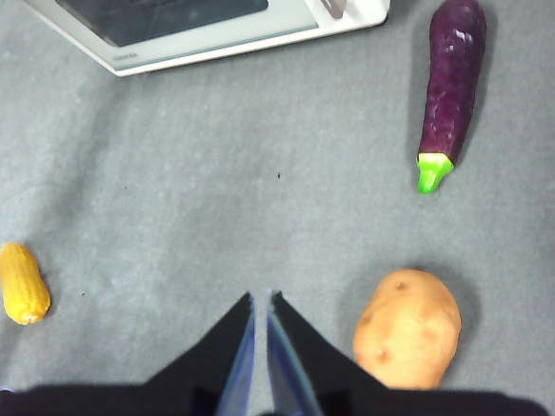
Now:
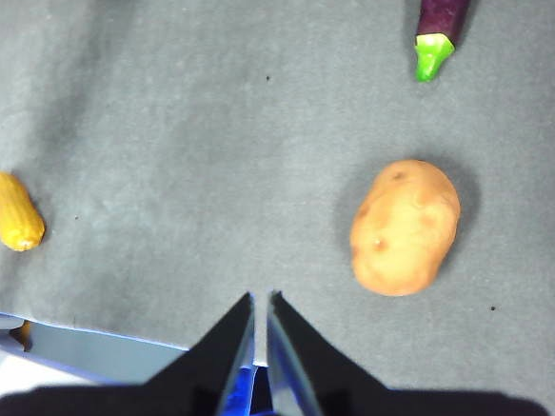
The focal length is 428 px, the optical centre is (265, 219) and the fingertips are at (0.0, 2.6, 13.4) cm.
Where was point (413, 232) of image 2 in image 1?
[415, 346]
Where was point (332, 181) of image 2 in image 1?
[337, 279]
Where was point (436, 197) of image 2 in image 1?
[437, 311]
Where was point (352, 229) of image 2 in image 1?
[356, 335]
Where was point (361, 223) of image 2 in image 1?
[364, 330]
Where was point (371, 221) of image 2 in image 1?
[374, 330]
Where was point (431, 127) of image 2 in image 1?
[432, 236]
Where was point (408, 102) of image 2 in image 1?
[411, 210]
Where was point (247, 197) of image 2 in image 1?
[253, 287]
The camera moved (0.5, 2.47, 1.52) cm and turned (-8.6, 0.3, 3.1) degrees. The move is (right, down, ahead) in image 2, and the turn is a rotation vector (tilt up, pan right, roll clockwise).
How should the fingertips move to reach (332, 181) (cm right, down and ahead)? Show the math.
Match in image 1: (337, 279)
Lens distortion: small
With the camera's turn undone = (337, 279) rotated by (8.6, -0.3, -3.1) degrees = (335, 211)
Disparity in y = 211 − 181 = 30 px
Pixels from centre = 211 − 219 = -8 px
Depth = (focal length × move down − pixels from centre × move ahead) ÷ disparity = (428 × 2.47 − (-8) × 1.52) ÷ 30 = (1057.16 − (-12.16)) ÷ 30 = 1069.32 ÷ 30 = 35.6 cm
Right of the camera = (x − centre x) × depth ÷ focal length = (332 − 265) × 35.6 ÷ 428 = 5.6 cm
Down from the camera = (y − centre y) × depth ÷ focal length = (181 − 219) × 35.6 ÷ 428 = -3.2 cm
Offset = (right, down, depth) − fingertips = (5.6, -3.2, 35.6) − (0.0, 2.6, 13.4) = (5.6, -5.8, 22.2) cm
Is that point where the fingertips would close? no
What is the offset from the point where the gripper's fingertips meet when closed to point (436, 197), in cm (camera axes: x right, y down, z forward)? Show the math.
Match in image 1: (437, 311)
Lens distortion: small
With the camera's turn undone = (437, 311) rotated by (8.6, -0.3, -3.1) degrees = (434, 236)
Disparity in y = 236 − 197 = 39 px
Pixels from centre = 236 − 219 = 17 px
Depth = (focal length × move down − pixels from centre × move ahead) ÷ disparity = (428 × 2.47 − 17 × 1.52) ÷ 39 = (1057.16 − 25.84) ÷ 39 = 1031.32 ÷ 39 = 26.4 cm
Right of the camera = (x − centre x) × depth ÷ focal length = (436 − 265) × 26.4 ÷ 428 = 10.5 cm
Down from the camera = (y − centre y) × depth ÷ focal length = (197 − 219) × 26.4 ÷ 428 = -1.4 cm
Offset = (right, down, depth) − fingertips = (10.5, -1.4, 26.4) − (0.0, 2.6, 13.4) = (10.5, -4.0, 13.0) cm
Is that point where the fingertips would close? no
